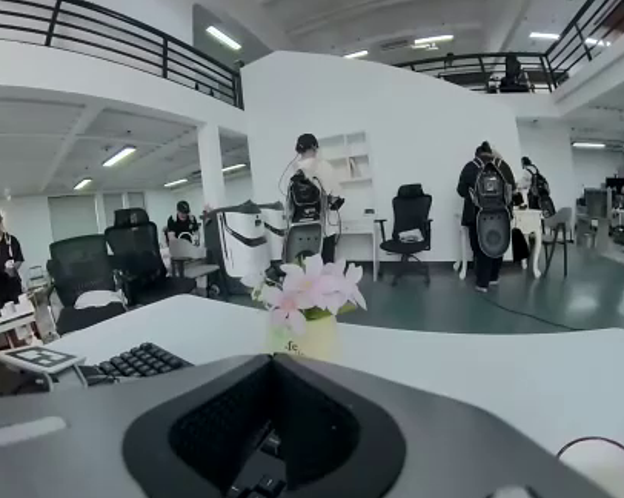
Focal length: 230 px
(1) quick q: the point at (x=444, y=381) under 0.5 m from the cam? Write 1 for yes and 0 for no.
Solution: 1
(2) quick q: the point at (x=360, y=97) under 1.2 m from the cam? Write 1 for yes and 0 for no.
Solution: 0
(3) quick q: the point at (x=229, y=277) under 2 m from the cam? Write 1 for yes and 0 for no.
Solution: 0
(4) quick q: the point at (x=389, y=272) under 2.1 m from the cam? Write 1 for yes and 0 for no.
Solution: 0
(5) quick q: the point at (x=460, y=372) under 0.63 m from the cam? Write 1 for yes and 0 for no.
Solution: 1
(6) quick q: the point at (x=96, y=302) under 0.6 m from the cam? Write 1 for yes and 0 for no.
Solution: 0
